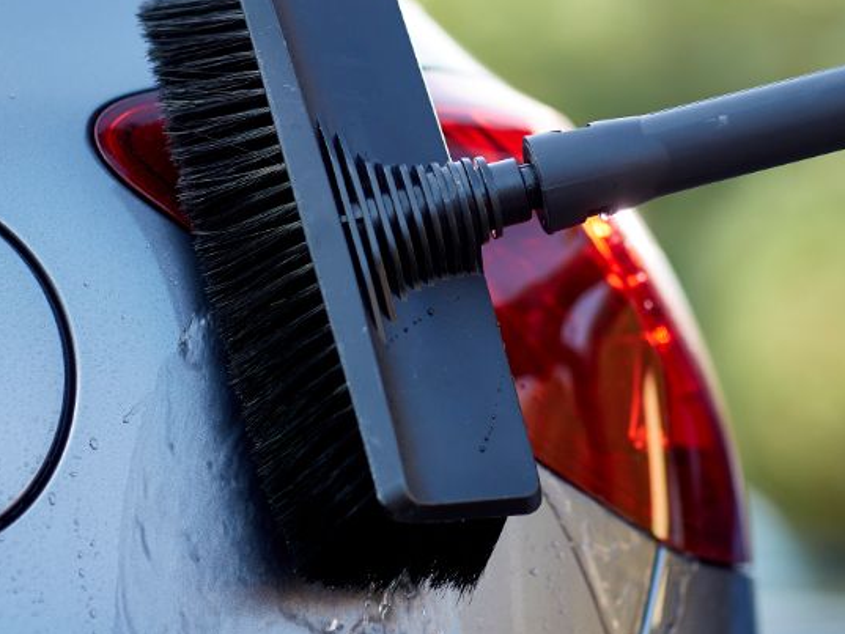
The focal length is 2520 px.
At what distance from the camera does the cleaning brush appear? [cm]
Around 101.2 cm.
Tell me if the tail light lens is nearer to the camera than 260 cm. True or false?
True.
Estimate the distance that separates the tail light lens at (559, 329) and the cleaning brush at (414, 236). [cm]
Around 11.1 cm.
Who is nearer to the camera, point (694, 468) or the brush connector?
The brush connector.
